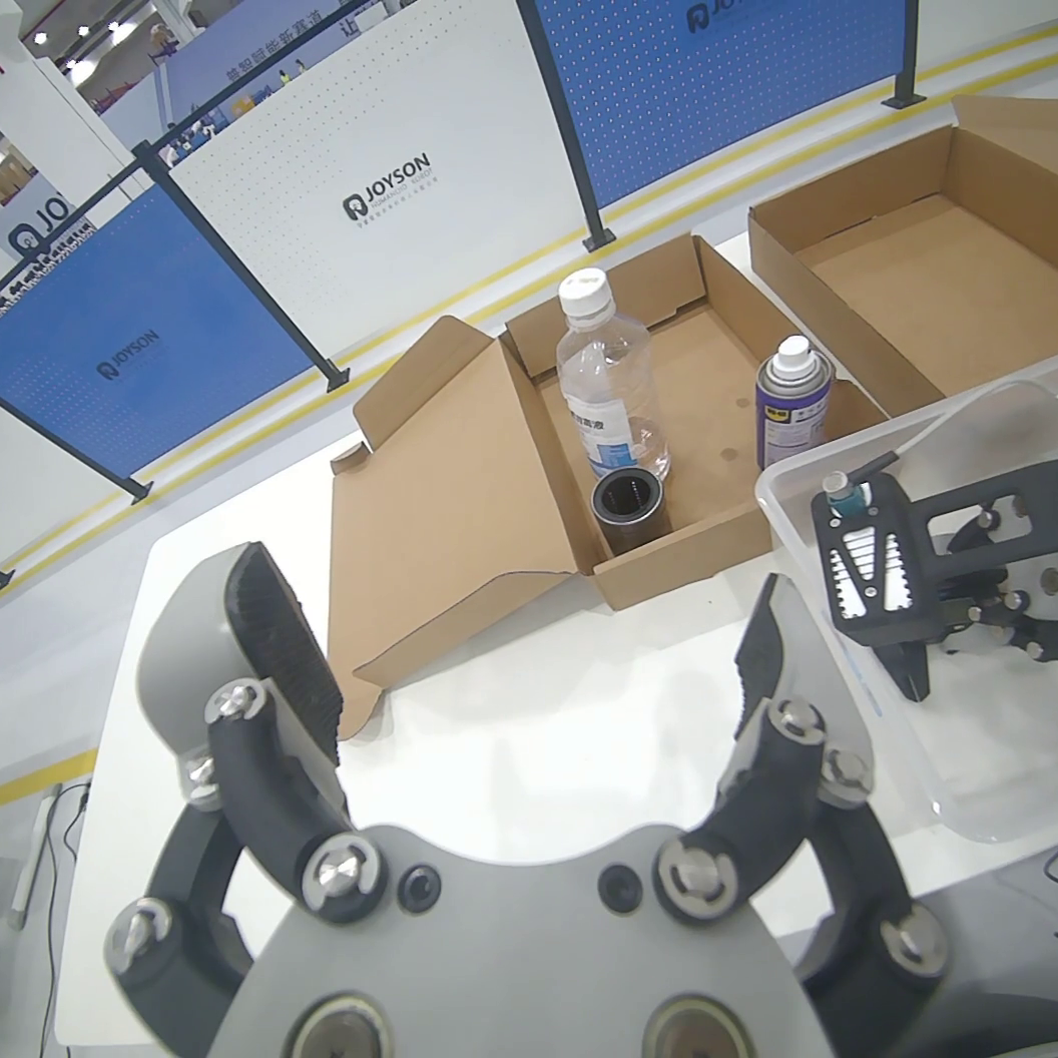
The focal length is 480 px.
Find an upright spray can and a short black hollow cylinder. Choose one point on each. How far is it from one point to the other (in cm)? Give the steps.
Upright spray can: pixel (790, 399), depth: about 29.5 cm
Short black hollow cylinder: pixel (632, 505), depth: about 35.2 cm
Offset in the image plane: about 10.6 cm
Depth offset = 35.2 - 29.5 = 5.7 cm
Straight-line distance = sqrt(offset in the image plane^2 + depth offset^2) = sqrt(10.6^2 + 5.7^2) = 12.0 cm
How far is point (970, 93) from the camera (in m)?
1.684
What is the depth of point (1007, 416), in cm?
25.9
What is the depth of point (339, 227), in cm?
202.3
